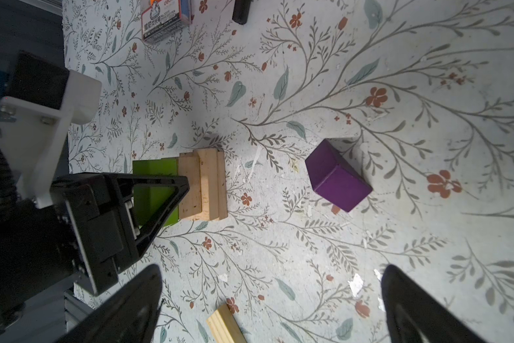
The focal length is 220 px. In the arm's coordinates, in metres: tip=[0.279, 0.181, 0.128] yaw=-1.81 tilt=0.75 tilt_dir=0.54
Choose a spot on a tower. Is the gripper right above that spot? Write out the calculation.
Tower: pixel (207, 186)
Spot straight below the gripper: (343, 216)
Error right in the image ≈ -0.141 m
Error up in the image ≈ 0.019 m
Image right, in the arm's axes = (cos(yaw), sin(yaw)) = (cos(-1.81), sin(-1.81)) = (-0.237, -0.972)
Image up, in the arm's axes = (-sin(yaw), cos(yaw)) = (0.972, -0.237)
Move = error right × image right + error up × image up = -0.141 × (-0.237, -0.972) + 0.019 × (0.972, -0.237) = (0.052, 0.133) m
New position = tip + move = (0.279, 0.181) + (0.052, 0.133) = (0.331, 0.314) m
Distance to move = √(0.052² + 0.133²) = 0.143 m
Lined up (within 0.02 m)? 0.143 ≥ 0.02, so no
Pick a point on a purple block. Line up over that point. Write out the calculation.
Purple block: pixel (336, 176)
Spot straight below the gripper: (343, 216)
Error right in the image ≈ 0.002 m
Error up in the image ≈ 0.034 m
Image right, in the arm's axes = (cos(yaw), sin(yaw)) = (cos(-1.81), sin(-1.81)) = (-0.237, -0.972)
Image up, in the arm's axes = (-sin(yaw), cos(yaw)) = (0.972, -0.237)
Move = error right × image right + error up × image up = 0.002 × (-0.237, -0.972) + 0.034 × (0.972, -0.237) = (0.033, -0.010) m
New position = tip + move = (0.279, 0.181) + (0.033, -0.010) = (0.312, 0.171) m
Distance to move = √(0.033² + (-0.010)²) = 0.034 m
Lined up before moving (within 0.02 m)? 0.034 ≥ 0.02, so no
